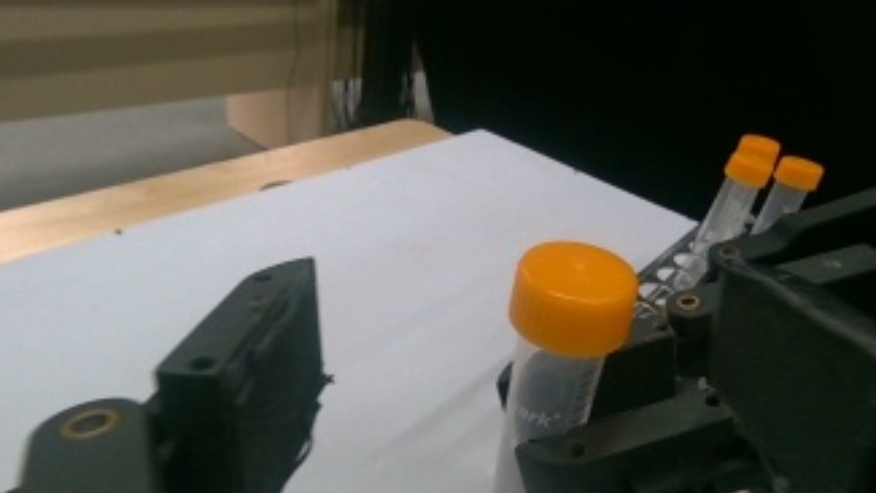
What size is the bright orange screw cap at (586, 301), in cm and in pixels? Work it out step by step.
Actual size ≈ 1.9 cm
Opposite edges: (513, 287), (632, 310)
Size in pixels = √((632 − 513)² + (310 − 287)²) = 121 px
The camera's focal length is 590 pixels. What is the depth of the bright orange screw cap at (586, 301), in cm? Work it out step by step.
Distance = focal length × actual size ÷ size in pixels = 590 × 1.9 ÷ 121 = 9.3 cm
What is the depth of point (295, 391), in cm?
9.3
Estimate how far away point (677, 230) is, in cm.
51.6
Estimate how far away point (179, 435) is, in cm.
7.6
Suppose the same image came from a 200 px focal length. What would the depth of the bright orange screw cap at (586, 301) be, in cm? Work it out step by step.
Distance = focal length × actual size ÷ size in pixels = 200 × 1.9 ÷ 121 = 3.1 cm
